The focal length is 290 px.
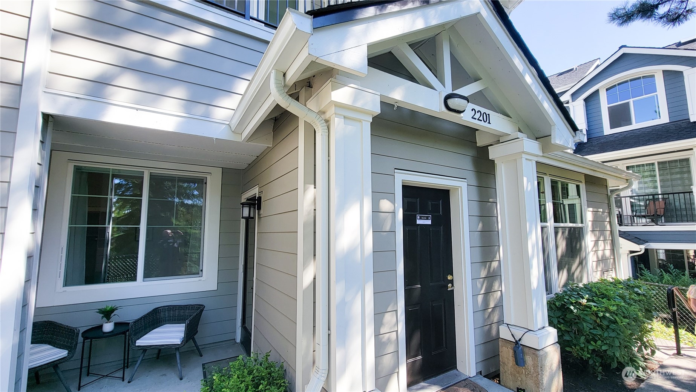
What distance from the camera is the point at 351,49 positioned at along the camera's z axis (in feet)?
5.63

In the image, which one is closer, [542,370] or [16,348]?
[16,348]

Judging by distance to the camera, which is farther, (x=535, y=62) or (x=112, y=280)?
(x=112, y=280)

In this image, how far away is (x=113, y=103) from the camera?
2.51 meters

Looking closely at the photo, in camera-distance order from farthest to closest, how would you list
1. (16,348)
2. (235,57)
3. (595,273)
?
1. (595,273)
2. (235,57)
3. (16,348)

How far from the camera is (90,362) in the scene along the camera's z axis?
319cm

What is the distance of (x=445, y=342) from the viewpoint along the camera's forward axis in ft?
9.38

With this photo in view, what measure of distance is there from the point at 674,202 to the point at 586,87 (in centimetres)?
420

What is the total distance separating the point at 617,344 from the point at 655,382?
76 centimetres

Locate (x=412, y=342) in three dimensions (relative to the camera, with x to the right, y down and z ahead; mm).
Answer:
(585, 1320, 2627)

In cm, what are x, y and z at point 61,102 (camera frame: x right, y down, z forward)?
(-230, -75, 233)

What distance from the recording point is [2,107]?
209 cm

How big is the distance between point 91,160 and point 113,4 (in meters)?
1.76

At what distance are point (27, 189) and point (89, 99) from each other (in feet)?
2.78

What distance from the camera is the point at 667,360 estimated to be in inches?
145

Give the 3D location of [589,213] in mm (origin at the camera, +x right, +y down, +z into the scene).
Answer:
(4336, 311, 5215)

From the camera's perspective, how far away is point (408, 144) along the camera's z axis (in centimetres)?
269

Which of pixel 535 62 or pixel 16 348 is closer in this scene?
pixel 16 348

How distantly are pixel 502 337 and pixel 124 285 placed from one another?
166 inches

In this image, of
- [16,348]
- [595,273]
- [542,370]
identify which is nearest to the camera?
[16,348]

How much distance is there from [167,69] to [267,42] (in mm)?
1117

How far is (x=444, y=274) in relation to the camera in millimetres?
2926

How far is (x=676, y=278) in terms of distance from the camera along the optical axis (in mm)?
6766
